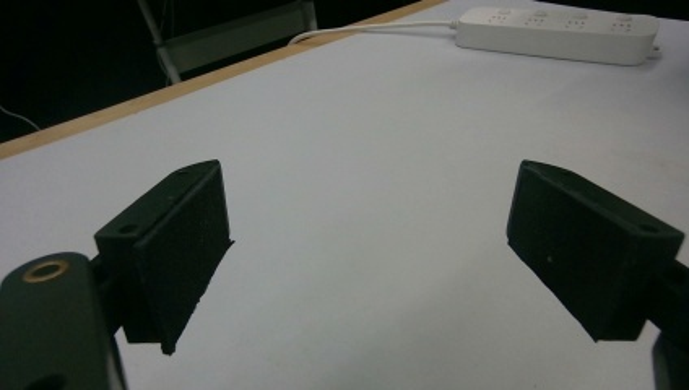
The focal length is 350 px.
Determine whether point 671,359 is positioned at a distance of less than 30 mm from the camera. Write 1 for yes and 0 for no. 0
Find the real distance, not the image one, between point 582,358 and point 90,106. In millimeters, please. It comes to 1965 mm.
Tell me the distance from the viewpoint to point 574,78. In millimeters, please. 368 mm.
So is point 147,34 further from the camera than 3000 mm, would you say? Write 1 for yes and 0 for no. 0
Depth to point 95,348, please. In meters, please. Close to 0.048 m.
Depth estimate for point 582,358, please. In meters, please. Looks like 0.166 m.
